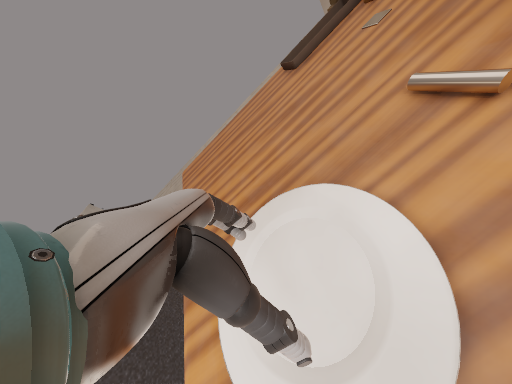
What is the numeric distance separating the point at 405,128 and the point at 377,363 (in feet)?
0.929

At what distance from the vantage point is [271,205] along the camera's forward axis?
1.077ft

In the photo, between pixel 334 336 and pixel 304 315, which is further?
pixel 304 315

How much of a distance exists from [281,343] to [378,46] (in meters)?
0.585

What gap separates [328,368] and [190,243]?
195 millimetres

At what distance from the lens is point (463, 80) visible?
223 millimetres

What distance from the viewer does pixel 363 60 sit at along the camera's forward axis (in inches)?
16.46

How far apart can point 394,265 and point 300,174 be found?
0.206 meters

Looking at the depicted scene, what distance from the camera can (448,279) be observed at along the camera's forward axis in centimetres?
15.7

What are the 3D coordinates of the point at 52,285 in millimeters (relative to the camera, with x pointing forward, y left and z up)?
(38, 43, -20)

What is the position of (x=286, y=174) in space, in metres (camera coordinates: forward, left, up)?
(0.370, -0.063, 0.036)

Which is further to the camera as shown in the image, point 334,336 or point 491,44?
point 491,44

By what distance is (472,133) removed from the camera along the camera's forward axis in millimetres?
204

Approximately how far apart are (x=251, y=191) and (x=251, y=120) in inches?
14.18

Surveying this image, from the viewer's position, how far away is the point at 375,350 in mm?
153

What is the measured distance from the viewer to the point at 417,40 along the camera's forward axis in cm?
34.1

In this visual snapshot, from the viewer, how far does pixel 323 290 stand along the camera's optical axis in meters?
0.209

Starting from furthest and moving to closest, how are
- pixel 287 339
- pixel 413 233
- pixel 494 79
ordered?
pixel 494 79 → pixel 413 233 → pixel 287 339

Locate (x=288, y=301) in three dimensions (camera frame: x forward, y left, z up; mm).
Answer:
(227, -41, -139)

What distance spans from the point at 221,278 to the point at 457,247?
21.6 cm

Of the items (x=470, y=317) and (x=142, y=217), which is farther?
(x=470, y=317)

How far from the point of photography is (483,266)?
149mm

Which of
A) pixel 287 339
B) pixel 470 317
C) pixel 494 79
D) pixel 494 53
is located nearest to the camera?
pixel 287 339
